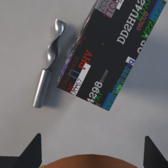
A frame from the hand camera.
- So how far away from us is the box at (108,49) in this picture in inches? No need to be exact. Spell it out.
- three inches
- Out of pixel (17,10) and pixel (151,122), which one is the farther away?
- pixel (151,122)
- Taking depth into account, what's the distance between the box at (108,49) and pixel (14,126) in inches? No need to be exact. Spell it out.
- six inches
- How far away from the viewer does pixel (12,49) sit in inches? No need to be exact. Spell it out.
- six inches
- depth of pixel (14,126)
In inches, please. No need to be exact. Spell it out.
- seven inches
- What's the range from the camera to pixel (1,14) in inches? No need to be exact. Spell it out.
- six inches
